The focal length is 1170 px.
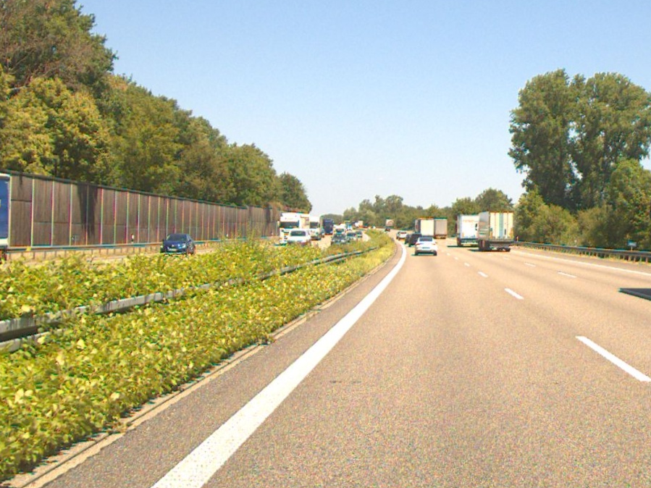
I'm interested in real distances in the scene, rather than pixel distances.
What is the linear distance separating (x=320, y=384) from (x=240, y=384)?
2.71ft

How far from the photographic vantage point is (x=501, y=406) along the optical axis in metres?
10.7

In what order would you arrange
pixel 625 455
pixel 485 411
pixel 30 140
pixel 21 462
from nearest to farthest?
pixel 21 462 → pixel 625 455 → pixel 485 411 → pixel 30 140

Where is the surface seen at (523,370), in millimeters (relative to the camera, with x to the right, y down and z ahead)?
(2357, 1446, 13848)

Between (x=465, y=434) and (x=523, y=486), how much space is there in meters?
2.02

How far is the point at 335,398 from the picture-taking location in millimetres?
11360

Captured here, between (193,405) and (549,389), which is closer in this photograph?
(193,405)

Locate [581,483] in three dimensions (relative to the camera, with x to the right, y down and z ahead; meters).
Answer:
(1.65, 1.47, 7.41)

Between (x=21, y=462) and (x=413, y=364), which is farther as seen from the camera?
(x=413, y=364)

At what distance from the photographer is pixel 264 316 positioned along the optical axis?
62.3 feet

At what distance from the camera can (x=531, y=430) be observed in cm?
933

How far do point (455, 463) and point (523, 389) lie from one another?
413 cm

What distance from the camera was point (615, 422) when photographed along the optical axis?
32.0ft

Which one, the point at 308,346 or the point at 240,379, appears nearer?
the point at 240,379

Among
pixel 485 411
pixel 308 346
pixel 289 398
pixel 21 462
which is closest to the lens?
pixel 21 462

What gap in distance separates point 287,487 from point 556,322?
1507 centimetres

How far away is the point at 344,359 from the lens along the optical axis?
15.1 m

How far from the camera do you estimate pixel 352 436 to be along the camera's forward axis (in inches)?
359

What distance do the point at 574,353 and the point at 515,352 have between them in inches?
33.1

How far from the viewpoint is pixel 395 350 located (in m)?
16.3

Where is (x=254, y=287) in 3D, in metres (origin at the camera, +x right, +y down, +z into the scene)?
(-1.43, 0.83, 24.26)

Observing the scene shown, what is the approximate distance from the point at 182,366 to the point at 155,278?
15.8ft

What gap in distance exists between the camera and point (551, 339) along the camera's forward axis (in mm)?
17687
